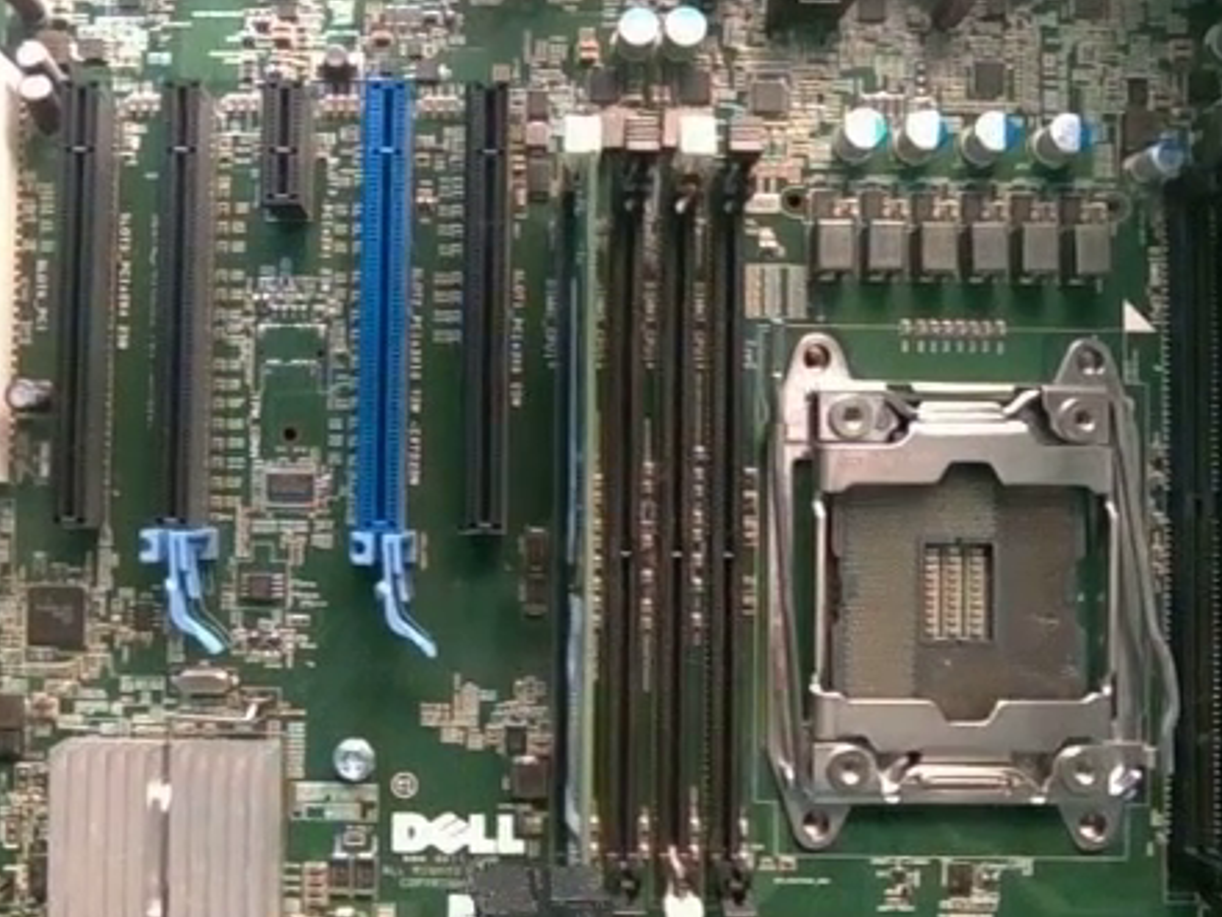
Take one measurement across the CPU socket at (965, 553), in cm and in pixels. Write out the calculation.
True span ≈ 8.4 cm
Opposite edges: (965, 386), (965, 804)
Apparent span = 804 − 386 = 418 px
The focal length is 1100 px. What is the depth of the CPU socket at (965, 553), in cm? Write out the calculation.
Distance = focal length × true span / apparent span = 1100 × 8.4 / 418 = 22.1 cm
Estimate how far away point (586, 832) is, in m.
0.215
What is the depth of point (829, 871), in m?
0.221
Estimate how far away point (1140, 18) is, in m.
0.228
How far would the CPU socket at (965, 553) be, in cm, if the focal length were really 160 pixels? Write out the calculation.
Distance = focal length × true span / apparent span = 160 × 8.4 / 418 = 3.2 cm
